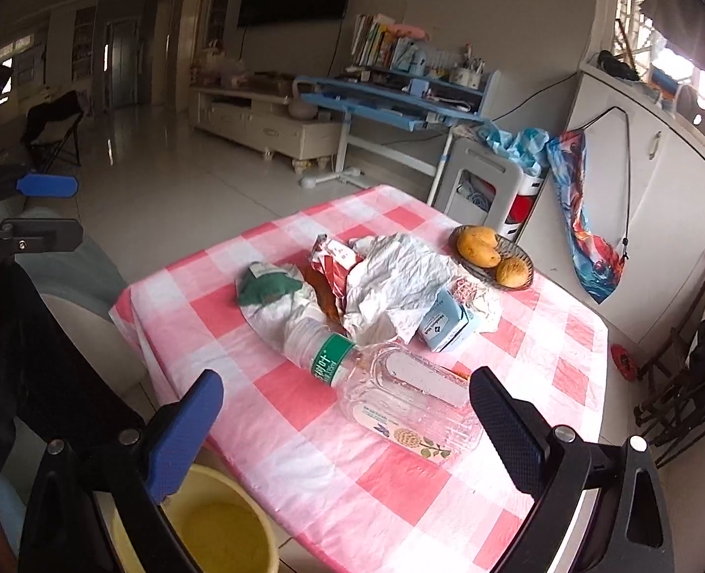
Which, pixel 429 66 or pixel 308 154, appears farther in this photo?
pixel 308 154

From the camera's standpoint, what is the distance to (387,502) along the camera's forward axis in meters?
0.170

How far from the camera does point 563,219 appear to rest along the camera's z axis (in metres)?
0.961

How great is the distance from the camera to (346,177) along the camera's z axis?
164.9 centimetres

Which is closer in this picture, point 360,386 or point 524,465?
point 524,465

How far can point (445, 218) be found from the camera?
1.671ft

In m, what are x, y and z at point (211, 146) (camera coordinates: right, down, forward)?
(-1.036, -1.035, 1.881)

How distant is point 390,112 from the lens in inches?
37.53

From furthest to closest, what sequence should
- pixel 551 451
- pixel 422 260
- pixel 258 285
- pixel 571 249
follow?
pixel 571 249, pixel 422 260, pixel 258 285, pixel 551 451

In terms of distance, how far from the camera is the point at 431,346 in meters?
0.269

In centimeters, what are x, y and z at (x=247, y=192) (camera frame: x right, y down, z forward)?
(-52.2, -47.0, 138.9)

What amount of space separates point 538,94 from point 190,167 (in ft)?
6.367

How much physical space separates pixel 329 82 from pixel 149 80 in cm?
389.7

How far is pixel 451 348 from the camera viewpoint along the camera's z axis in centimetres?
28.3

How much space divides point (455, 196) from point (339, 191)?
24.13 inches

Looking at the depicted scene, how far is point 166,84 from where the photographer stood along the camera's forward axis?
287.5 centimetres

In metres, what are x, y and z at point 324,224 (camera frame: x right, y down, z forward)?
(-0.040, -0.088, 0.422)

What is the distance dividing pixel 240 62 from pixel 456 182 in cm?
193.6

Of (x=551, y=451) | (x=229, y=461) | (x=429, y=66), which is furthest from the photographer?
(x=429, y=66)

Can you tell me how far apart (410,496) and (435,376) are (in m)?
0.092

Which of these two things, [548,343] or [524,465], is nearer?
[524,465]

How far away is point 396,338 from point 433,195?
1242 millimetres

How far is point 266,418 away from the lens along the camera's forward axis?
205mm
